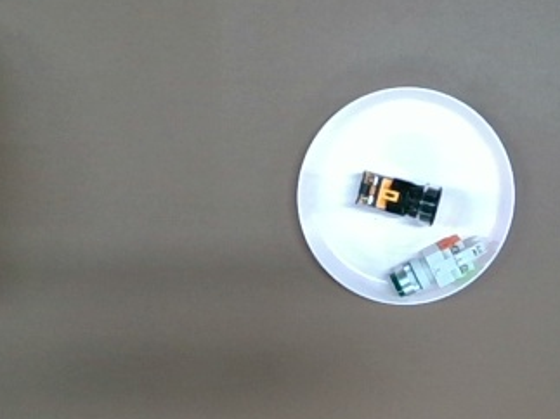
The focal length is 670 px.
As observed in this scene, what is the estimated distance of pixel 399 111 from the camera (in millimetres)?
568

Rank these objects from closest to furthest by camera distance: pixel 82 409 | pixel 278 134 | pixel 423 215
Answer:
pixel 423 215, pixel 278 134, pixel 82 409

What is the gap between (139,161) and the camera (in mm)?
605

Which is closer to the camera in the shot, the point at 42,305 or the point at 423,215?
the point at 423,215

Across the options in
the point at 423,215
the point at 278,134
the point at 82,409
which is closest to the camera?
the point at 423,215

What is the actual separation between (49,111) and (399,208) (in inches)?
12.22

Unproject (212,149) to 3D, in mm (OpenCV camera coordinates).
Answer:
(-56, -50, 597)

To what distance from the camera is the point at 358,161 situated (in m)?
0.58

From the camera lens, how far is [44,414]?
0.64 meters

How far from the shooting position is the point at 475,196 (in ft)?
1.86

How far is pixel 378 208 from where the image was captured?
548 millimetres

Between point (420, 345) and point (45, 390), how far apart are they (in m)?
0.35

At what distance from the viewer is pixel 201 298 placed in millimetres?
609

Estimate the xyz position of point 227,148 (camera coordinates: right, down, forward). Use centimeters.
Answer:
(-4.3, -5.2, 59.5)

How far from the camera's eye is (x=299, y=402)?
607mm

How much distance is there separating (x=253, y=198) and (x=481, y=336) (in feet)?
0.78

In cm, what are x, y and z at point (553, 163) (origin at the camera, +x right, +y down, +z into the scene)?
(23.7, -4.0, 56.2)

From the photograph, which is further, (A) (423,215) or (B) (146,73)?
(B) (146,73)

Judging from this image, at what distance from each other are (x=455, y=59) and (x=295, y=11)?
140mm

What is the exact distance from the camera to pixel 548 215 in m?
0.57

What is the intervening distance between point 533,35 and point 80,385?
50.6 centimetres

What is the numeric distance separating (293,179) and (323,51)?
111mm
